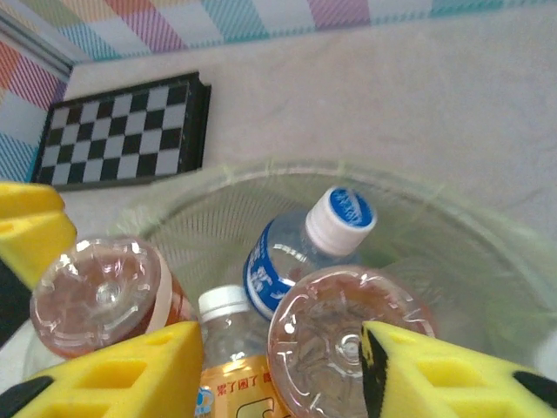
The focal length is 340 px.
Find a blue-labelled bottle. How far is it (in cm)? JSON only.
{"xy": [333, 226], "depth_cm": 16.3}
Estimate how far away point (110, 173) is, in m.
0.573
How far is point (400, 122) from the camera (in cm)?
45.9
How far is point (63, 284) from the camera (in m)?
0.138
